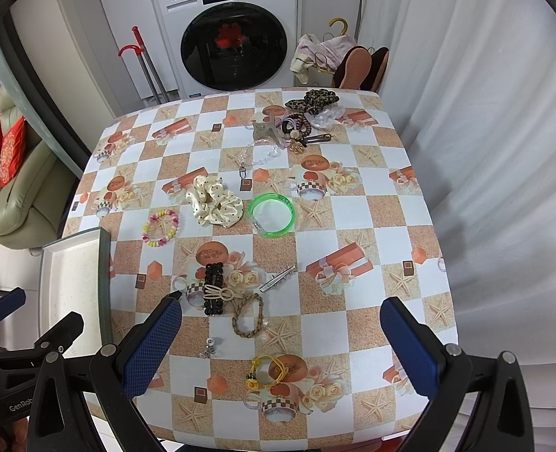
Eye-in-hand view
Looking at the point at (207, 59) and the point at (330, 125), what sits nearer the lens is the point at (330, 125).
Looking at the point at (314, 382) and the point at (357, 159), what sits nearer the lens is the point at (314, 382).
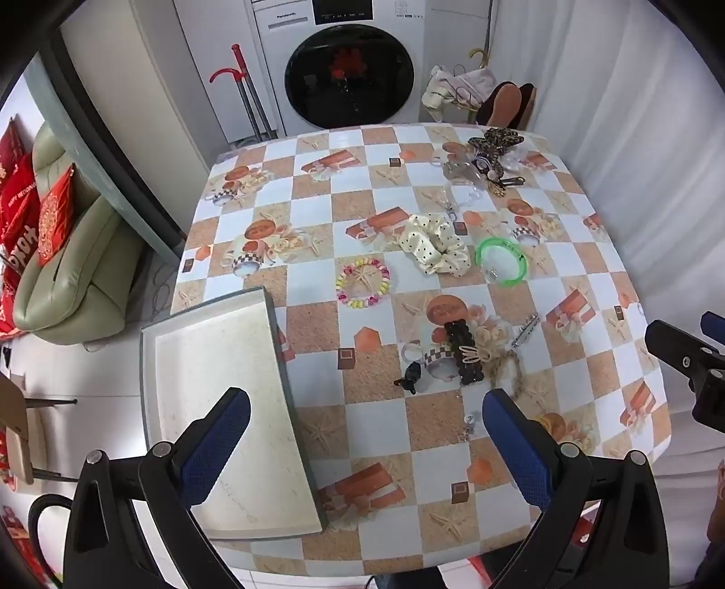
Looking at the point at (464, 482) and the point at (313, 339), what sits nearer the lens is the point at (464, 482).
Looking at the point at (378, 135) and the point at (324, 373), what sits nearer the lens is the point at (324, 373).
